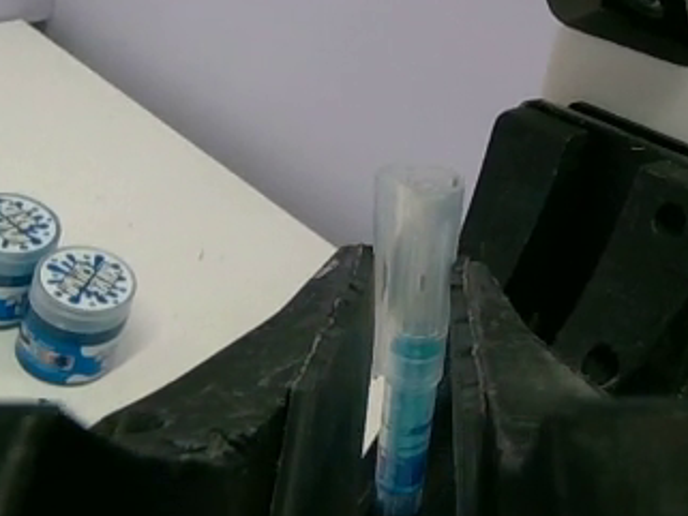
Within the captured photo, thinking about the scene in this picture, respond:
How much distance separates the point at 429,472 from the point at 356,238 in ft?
2.261

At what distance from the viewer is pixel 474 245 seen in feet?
0.648

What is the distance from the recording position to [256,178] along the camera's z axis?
897mm

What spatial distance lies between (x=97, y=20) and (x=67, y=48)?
6.1 centimetres

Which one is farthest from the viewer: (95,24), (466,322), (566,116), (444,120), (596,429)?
(95,24)

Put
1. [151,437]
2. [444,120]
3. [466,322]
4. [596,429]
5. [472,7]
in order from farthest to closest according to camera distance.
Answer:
1. [444,120]
2. [472,7]
3. [466,322]
4. [151,437]
5. [596,429]

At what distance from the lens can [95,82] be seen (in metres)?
0.886

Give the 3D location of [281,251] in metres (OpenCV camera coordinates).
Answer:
(-0.055, -0.007, 0.790)

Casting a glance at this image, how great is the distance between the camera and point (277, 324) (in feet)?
0.363

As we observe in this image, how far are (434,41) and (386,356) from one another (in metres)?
0.631

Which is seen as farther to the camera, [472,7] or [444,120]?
[444,120]

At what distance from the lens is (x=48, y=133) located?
31.25 inches

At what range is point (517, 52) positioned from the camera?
2.318 ft

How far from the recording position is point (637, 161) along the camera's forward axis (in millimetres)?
182

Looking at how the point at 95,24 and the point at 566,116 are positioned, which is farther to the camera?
the point at 95,24

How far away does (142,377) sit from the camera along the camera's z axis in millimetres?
619

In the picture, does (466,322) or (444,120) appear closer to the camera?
(466,322)

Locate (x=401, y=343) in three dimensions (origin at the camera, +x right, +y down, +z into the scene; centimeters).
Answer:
(1.0, 1.5, 14.8)

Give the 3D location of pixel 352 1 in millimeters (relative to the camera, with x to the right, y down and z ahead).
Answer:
(8, -238, 767)

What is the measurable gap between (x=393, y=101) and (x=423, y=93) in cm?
3.3

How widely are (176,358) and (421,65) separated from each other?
33.3cm

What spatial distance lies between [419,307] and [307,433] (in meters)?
0.051

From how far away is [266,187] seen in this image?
0.894 m
